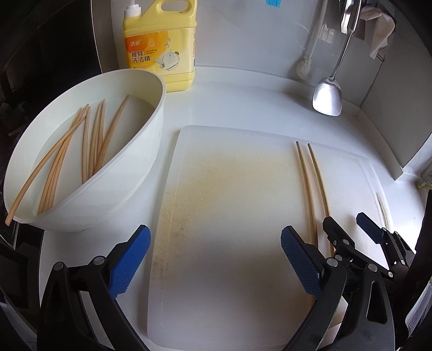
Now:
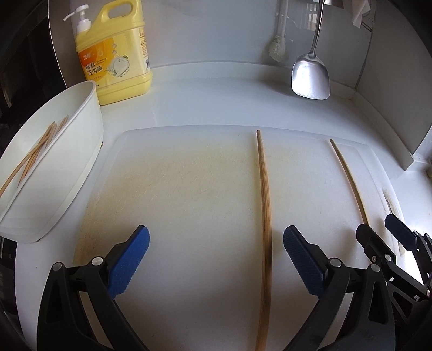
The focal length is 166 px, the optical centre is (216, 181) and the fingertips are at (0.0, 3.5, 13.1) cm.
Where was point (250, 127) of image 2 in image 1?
[289, 138]
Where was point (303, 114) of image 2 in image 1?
[321, 129]
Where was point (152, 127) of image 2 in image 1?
[209, 125]
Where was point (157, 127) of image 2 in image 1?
[215, 127]
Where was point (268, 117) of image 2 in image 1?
[294, 128]
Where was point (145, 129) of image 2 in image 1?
[206, 127]
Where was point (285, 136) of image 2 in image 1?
[313, 148]
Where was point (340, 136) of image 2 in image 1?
[347, 150]
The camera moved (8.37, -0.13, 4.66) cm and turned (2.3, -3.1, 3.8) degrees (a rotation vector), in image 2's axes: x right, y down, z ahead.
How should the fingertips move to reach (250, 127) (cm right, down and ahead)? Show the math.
In image 1: (289, 138)
Lens distortion: too large to triangulate
Estimated depth ~ 18.8 cm
Right of the camera ~ 4.1 cm
Down from the camera ~ -6.4 cm
Offset = (right, down, depth) - fingertips = (4.1, -6.4, 18.8) - (0.0, 3.5, 13.1) = (4.1, -9.9, 5.7) cm
Between the fingers? no
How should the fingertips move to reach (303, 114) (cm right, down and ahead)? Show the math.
In image 1: (321, 129)
Lens distortion: too large to triangulate
Estimated depth ~ 23.3 cm
Right of the camera ~ 14.6 cm
Down from the camera ~ -11.0 cm
Offset = (right, down, depth) - fingertips = (14.6, -11.0, 23.3) - (0.0, 3.5, 13.1) = (14.6, -14.5, 10.2) cm
Between the fingers? no
